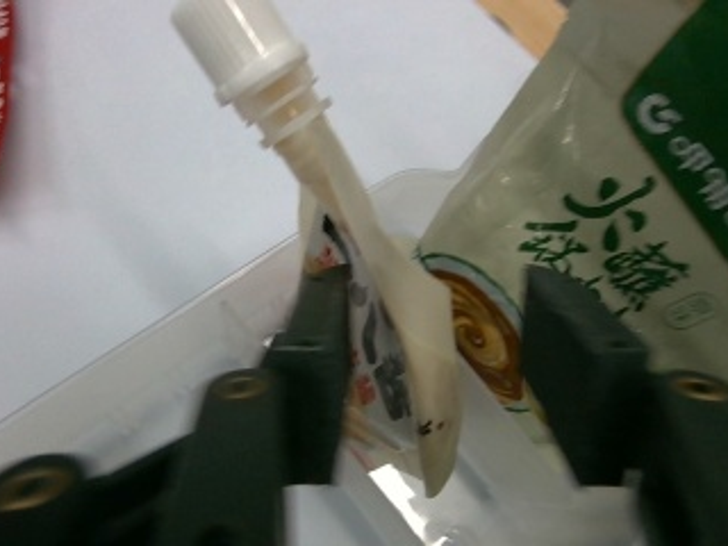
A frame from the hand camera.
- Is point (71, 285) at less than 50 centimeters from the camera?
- yes
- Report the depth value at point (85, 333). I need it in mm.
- approx. 216 millimeters
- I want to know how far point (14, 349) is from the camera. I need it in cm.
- approx. 21.0 centimeters
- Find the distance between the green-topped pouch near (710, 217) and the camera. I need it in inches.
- approx. 5.1 inches
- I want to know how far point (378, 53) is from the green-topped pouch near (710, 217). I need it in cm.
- approx. 22.6 centimeters
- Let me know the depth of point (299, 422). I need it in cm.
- approx. 7.5 centimeters
